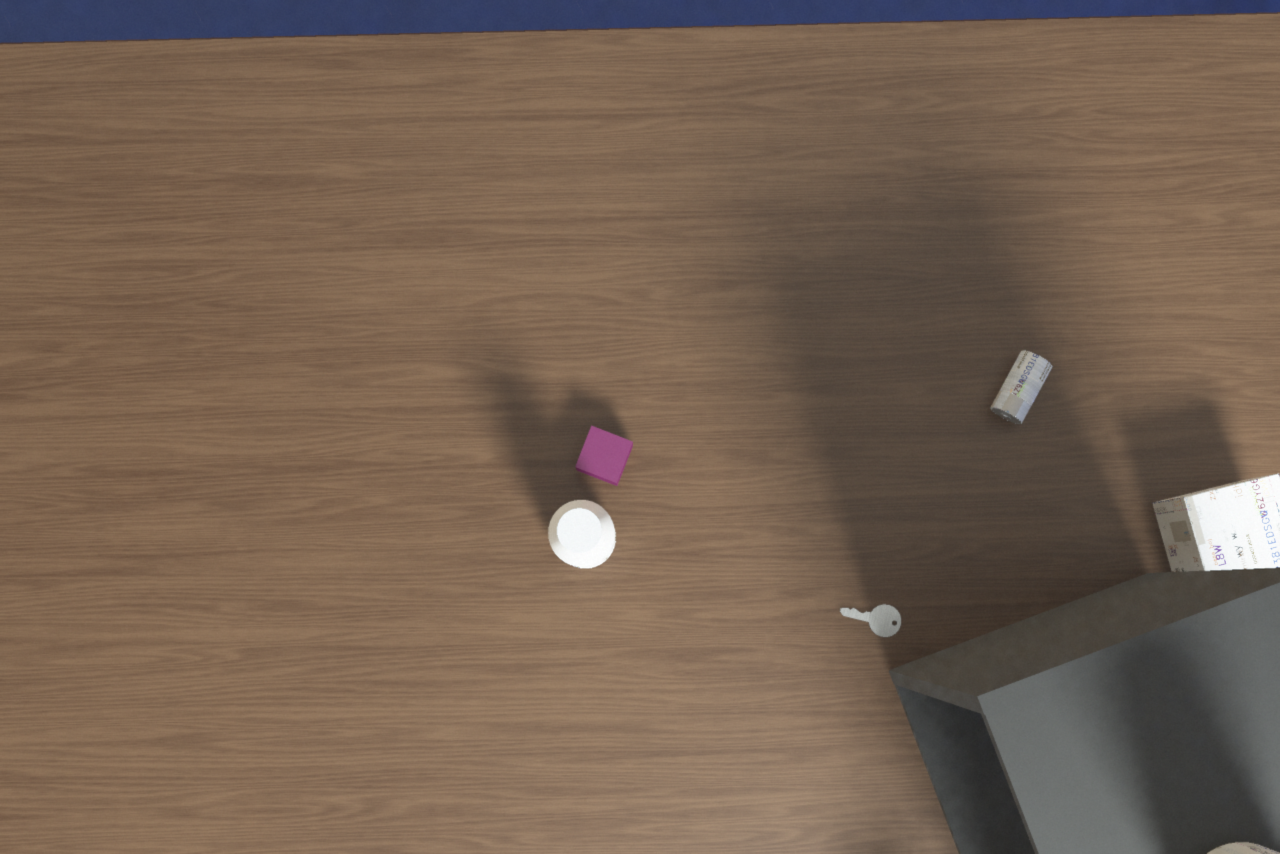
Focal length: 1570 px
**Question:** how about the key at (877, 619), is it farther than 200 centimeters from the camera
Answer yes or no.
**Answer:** no

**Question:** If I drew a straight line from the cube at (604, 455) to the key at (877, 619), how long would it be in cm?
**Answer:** 24.0 centimeters

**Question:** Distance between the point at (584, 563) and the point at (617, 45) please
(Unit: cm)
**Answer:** 41.6 centimeters

